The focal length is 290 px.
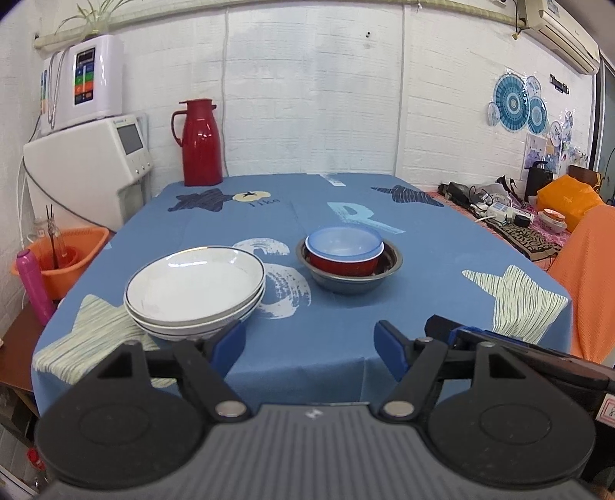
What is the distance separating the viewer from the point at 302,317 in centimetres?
33.7

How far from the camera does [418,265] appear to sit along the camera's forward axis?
1.497 feet

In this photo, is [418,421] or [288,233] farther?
[288,233]

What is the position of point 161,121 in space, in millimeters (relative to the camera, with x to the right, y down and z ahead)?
(-559, -480, 837)

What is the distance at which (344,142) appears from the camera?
3.374ft

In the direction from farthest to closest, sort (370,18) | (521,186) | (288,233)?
(521,186) → (370,18) → (288,233)

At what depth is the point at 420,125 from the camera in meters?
1.049

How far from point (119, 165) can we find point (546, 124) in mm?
2070

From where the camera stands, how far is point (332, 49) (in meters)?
0.846

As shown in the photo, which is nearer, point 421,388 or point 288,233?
point 421,388

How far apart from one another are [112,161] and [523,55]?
1.912 meters

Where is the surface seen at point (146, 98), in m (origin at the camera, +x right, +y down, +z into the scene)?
(-0.612, -0.563, 0.778)

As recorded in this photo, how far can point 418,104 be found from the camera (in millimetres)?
1005

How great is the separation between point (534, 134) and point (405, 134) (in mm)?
898

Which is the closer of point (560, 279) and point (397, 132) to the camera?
point (560, 279)

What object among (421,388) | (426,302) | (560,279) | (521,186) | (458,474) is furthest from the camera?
(521,186)

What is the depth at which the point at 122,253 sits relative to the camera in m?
0.452

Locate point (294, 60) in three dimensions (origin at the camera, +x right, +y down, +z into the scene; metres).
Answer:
(-0.080, -0.692, 0.845)

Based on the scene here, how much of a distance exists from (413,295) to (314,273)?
0.141 meters

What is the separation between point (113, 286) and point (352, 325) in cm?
35.7

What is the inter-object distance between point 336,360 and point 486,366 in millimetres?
220

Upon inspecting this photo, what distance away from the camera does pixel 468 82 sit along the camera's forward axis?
98.4 centimetres

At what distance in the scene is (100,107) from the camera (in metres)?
0.582
